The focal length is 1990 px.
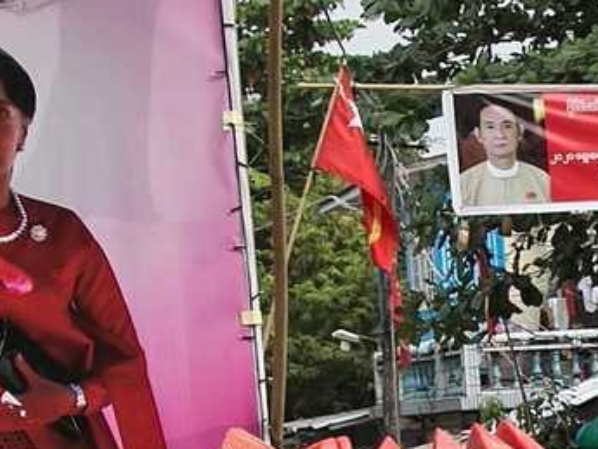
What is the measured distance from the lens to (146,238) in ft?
20.8

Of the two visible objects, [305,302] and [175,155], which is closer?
[175,155]

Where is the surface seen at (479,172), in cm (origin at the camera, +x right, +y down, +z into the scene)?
(106, -31, 1169)

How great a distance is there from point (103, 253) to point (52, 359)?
37cm

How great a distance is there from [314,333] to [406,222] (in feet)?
67.8

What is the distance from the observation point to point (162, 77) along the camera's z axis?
6407mm

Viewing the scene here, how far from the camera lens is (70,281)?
6.28m

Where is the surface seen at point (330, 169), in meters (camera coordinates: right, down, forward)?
(0.17, -0.30, 10.90)

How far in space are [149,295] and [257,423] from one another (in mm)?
533

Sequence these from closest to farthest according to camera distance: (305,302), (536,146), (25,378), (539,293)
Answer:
(25,378) < (536,146) < (539,293) < (305,302)

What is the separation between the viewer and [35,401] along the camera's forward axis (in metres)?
6.20

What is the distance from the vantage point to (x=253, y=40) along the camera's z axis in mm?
21395

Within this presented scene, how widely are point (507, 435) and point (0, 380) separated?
99.2 inches

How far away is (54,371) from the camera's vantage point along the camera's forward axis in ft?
20.5

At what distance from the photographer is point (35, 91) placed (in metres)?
6.37

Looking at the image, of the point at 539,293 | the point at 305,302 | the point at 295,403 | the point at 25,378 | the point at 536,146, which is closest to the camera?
the point at 25,378

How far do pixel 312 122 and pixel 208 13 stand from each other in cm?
1018

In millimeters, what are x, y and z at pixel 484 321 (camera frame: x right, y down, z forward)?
(1470, 770, 15752)

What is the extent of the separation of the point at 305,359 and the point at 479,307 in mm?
21894

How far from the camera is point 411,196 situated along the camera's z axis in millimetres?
15051

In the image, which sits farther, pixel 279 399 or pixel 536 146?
pixel 536 146

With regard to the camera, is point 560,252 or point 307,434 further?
point 307,434

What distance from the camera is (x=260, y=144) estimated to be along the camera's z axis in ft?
55.8
